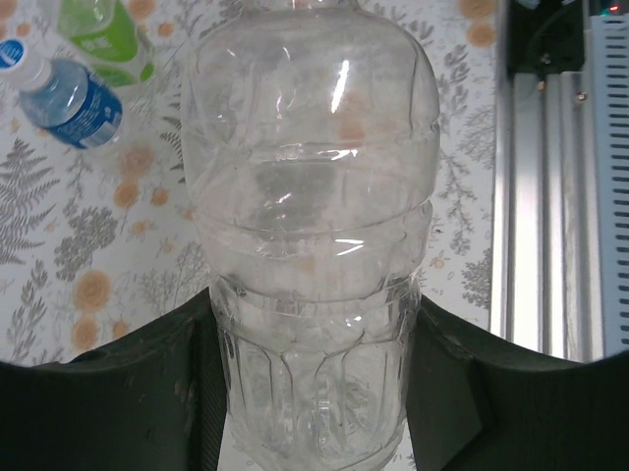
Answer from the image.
Which would the camera see as farther away: the surface at column 447, row 51 or the surface at column 374, row 277?
the surface at column 447, row 51

Hey, which is nearer the camera, the surface at column 459, row 418 or the surface at column 522, row 108?
the surface at column 459, row 418

The surface at column 177, row 27 or the surface at column 435, row 320, farther from camera?
the surface at column 177, row 27

Now find how far the surface at column 435, row 320 is from the surface at column 447, row 51. Roughly is fine.
roughly 39 cm

For this image, determine the depth of the surface at column 152, row 349. Roughly is fine.
roughly 8 cm

Measure how far the surface at column 522, row 108 and the surface at column 459, row 418 are from each other. Roughly is fine.
roughly 39 cm

Could you work out the distance between the surface at column 374, row 277 and the surface at column 177, row 27? Roughly is fine.
roughly 49 cm

